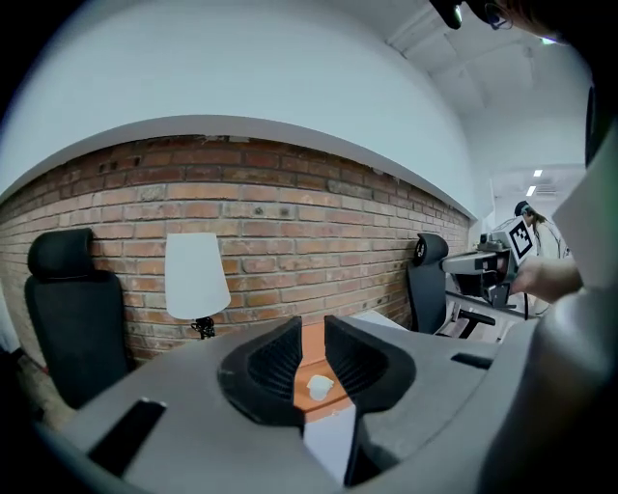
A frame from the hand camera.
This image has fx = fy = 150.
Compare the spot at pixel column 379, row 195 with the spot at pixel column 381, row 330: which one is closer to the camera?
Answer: Looks like the spot at pixel column 381, row 330.
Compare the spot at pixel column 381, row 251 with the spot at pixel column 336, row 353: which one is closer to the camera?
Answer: Looks like the spot at pixel column 336, row 353.
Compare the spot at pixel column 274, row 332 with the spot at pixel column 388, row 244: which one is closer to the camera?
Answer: Looks like the spot at pixel column 274, row 332.
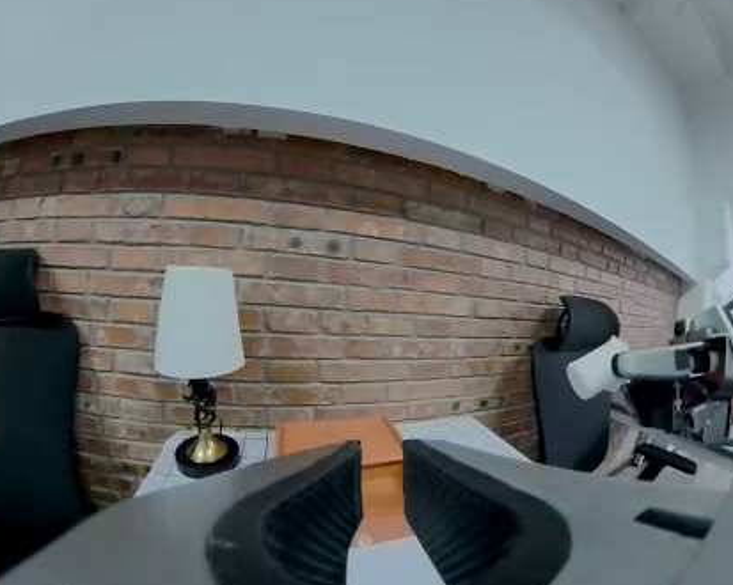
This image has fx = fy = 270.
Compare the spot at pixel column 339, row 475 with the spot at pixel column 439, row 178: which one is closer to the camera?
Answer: Looks like the spot at pixel column 339, row 475.
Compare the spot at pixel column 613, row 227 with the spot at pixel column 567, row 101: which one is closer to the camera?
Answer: Looks like the spot at pixel column 567, row 101.
